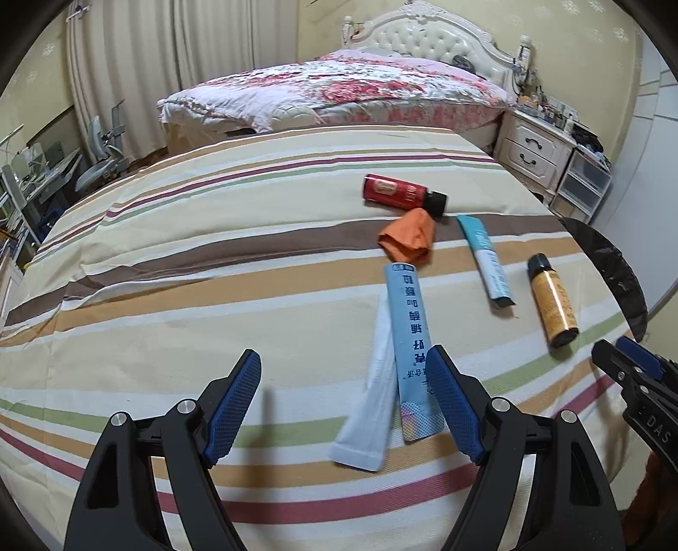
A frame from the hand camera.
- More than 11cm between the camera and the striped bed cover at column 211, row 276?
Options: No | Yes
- Yes
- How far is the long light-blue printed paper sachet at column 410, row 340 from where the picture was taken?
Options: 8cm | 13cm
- 13cm
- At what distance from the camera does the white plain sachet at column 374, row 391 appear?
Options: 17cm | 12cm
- 12cm
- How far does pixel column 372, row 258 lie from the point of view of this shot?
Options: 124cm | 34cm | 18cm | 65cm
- 18cm
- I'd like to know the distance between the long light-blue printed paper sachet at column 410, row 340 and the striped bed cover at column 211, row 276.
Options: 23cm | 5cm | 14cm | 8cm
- 14cm
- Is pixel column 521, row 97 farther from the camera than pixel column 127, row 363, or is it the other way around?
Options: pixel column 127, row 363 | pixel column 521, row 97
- pixel column 521, row 97
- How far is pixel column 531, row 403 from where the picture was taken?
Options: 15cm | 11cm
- 11cm
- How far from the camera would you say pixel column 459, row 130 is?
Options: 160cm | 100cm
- 100cm
